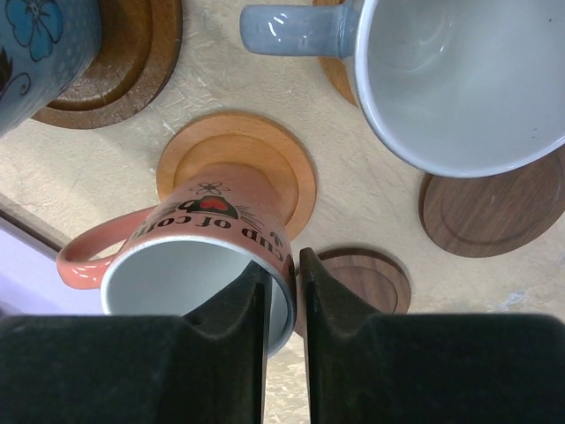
am i left of the blue flowered cup @ column 49, row 37
Answer: No.
How far off is the blue flowered cup @ column 49, row 37 from whoever took this picture?
Answer: Looks like 9.9 cm.
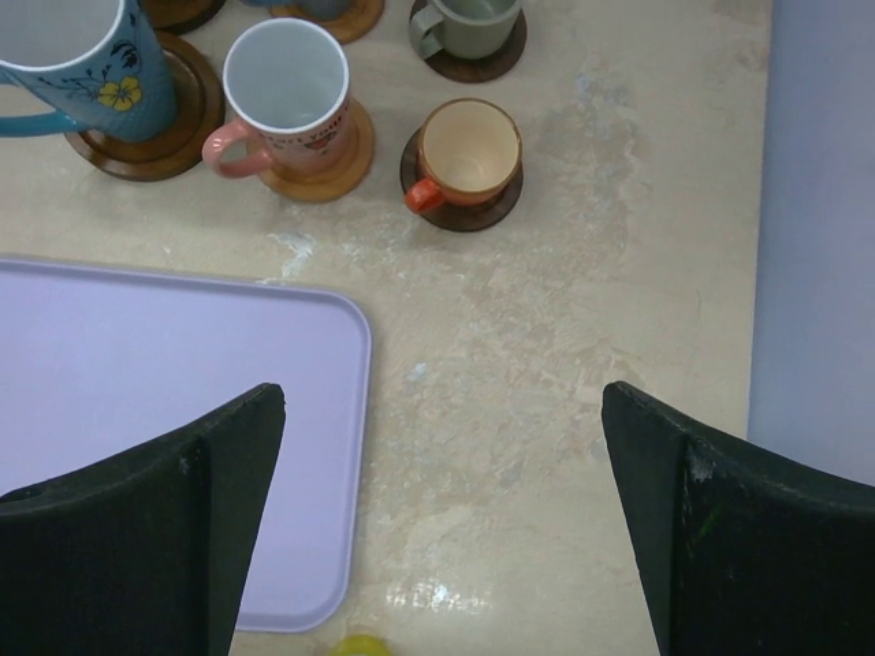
am i left of the orange cup @ column 469, row 137
Answer: Yes.
How far off is the blue flowered cup @ column 86, row 55 from whoever took this picture?
Answer: Looks like 26.7 cm.
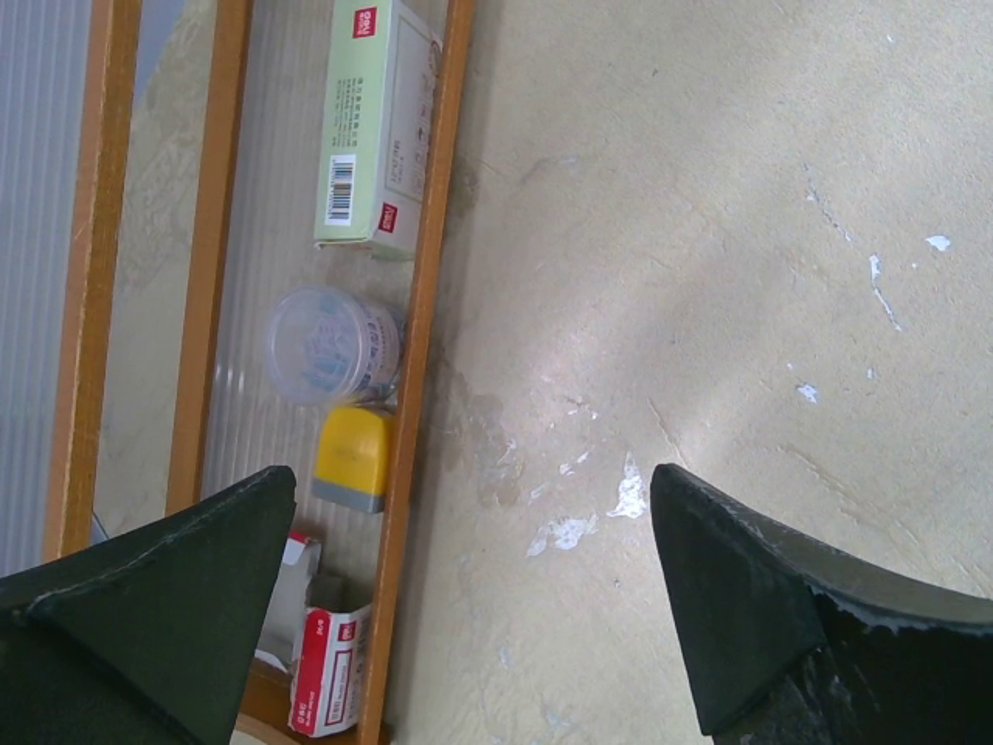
am i left of the small green-and-white box @ column 384, row 61
Answer: No.
How far off is the small green-and-white box @ column 384, row 61 from whoever took this picture?
Answer: Looks like 26.8 cm.
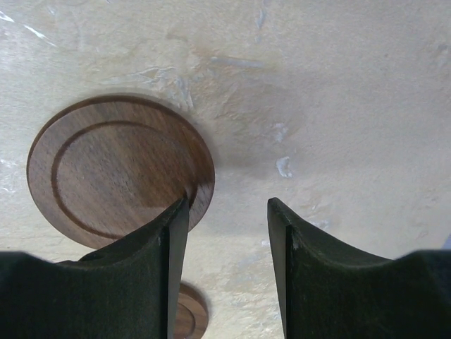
am i left of the darker grooved coaster @ column 115, row 158
Answer: No.
How far off is the darker grooved coaster @ column 115, row 158 from whoever took this picture?
Answer: Looks like 13.3 cm.
